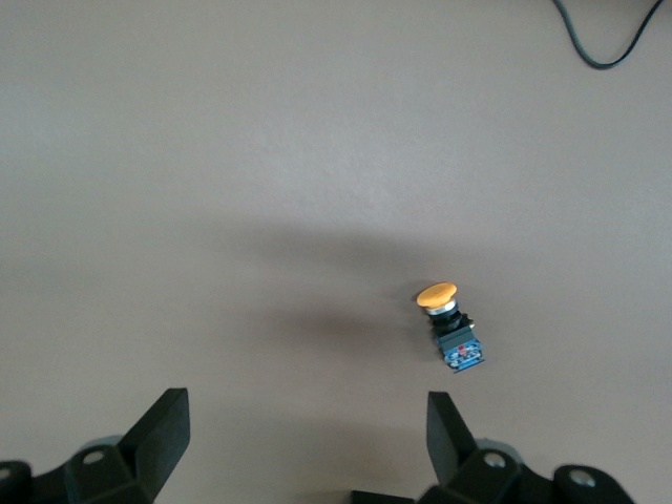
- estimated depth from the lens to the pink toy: Not visible.
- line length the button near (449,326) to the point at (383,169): 162 millimeters.
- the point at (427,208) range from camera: 396 millimeters.
